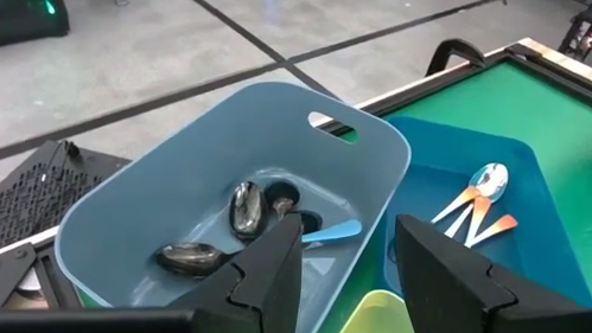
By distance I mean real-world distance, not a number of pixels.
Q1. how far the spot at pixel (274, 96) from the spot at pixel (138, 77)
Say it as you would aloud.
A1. Six feet

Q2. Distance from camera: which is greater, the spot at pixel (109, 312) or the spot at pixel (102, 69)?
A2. The spot at pixel (102, 69)

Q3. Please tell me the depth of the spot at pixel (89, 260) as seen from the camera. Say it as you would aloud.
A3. One foot

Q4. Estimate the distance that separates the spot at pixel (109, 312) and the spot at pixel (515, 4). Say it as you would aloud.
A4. Thirteen feet

